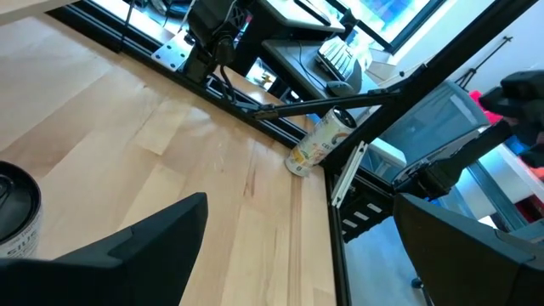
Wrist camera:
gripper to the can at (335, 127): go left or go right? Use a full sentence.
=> To bring the tool in line with the can at (335, 127), nudge it right.
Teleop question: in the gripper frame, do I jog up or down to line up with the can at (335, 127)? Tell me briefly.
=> Go down.
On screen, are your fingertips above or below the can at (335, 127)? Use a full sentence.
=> The fingertips appear below the can at (335, 127) in the image.
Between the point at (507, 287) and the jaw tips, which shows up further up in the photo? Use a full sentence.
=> In the photo, the jaw tips appear further up.
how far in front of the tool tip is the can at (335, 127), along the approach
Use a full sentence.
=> The axial distance from the jaws to the can at (335, 127) is 38 cm.
